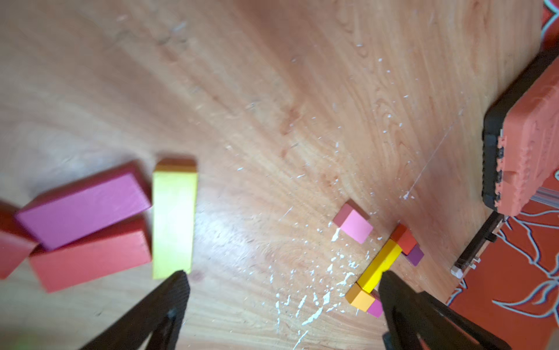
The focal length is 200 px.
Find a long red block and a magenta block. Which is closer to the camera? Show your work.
Long red block: pixel (113, 250), depth ~ 14.0 cm
Magenta block: pixel (350, 221), depth ~ 24.6 cm
Compare the depths: 14.0 < 24.6
Closer: long red block
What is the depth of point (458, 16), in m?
0.237
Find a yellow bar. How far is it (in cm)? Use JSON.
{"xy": [175, 180], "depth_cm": 14.4}
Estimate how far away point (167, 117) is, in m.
0.141
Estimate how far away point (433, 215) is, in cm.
37.7
